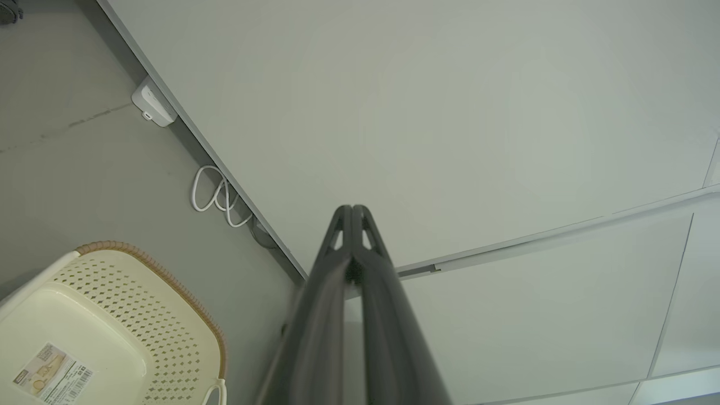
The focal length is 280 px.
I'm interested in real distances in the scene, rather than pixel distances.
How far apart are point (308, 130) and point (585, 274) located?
3.241ft

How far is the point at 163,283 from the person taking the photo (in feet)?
1.313

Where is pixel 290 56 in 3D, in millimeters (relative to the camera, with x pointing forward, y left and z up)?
(562, 139, 280)

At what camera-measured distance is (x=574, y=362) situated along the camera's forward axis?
47.12 inches

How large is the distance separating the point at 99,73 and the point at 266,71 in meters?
0.341

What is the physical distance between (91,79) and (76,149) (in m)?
0.163

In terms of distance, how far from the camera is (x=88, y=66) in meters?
0.523

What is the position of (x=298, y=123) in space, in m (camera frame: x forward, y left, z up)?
(0.640, 0.139, 0.161)

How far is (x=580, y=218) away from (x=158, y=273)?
98.5 cm

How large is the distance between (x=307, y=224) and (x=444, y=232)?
1.308 ft

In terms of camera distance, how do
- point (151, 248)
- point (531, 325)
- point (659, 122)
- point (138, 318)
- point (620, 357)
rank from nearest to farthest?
point (138, 318) → point (151, 248) → point (659, 122) → point (531, 325) → point (620, 357)

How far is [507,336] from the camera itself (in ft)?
3.600

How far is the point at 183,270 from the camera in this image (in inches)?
23.40

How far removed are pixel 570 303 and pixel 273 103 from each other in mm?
1178

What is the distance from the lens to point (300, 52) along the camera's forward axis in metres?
0.557

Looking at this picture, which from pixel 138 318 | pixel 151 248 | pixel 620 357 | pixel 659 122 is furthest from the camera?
pixel 620 357

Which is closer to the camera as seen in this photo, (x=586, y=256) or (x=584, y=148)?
(x=584, y=148)

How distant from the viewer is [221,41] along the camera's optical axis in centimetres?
55.0

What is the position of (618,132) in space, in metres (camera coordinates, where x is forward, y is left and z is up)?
(0.619, -0.606, 0.141)

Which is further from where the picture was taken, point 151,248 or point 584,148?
point 584,148

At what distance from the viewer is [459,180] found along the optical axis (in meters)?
0.708

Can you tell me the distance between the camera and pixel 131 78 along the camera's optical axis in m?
0.615

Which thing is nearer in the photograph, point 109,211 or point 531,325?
point 109,211
